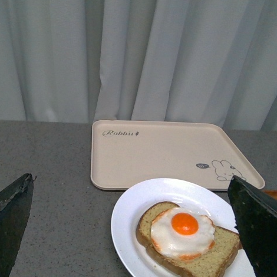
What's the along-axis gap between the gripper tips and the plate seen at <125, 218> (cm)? roughly 19.3cm
